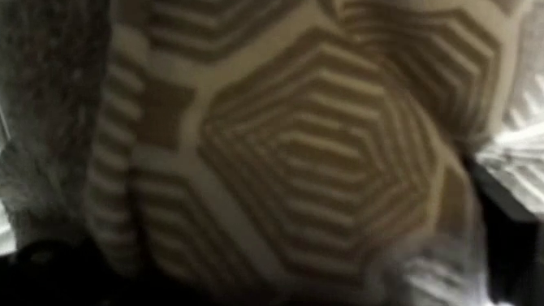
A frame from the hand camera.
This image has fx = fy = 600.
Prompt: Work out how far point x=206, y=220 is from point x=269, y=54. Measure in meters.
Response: 0.032 m

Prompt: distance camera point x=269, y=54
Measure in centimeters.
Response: 10.9 cm

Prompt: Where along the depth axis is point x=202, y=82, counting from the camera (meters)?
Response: 0.108 m

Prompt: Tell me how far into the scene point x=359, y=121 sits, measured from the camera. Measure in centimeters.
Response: 11.3 cm

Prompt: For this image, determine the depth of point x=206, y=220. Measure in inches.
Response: 4.2 in

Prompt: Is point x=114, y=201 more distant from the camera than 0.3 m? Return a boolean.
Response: false

